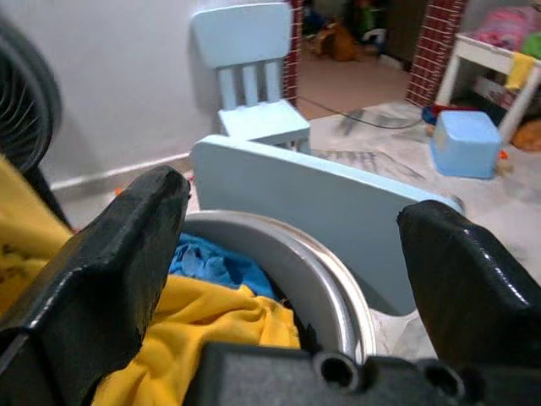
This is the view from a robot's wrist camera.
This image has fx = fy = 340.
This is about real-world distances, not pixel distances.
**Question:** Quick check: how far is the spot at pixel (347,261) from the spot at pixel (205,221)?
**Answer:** 7 inches

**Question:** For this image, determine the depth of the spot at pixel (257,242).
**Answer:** 16 inches

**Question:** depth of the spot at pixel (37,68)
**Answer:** 19 inches

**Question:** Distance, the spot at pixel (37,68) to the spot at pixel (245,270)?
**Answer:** 16 inches

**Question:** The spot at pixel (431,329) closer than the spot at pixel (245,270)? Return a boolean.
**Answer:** true

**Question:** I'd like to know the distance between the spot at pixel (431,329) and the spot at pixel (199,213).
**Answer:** 14 inches

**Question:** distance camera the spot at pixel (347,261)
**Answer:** 17 inches

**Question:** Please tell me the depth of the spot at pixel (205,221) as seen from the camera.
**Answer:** 16 inches

